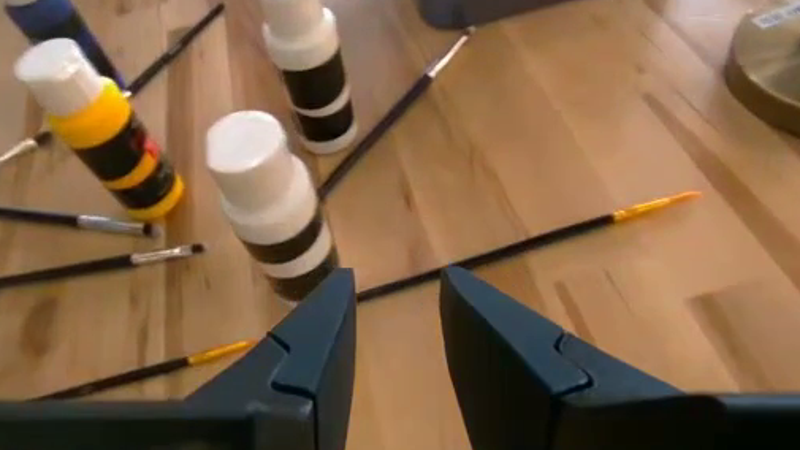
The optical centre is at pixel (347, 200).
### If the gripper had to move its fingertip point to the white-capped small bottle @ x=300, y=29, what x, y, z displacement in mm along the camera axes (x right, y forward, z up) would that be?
(-35, 113, 92)

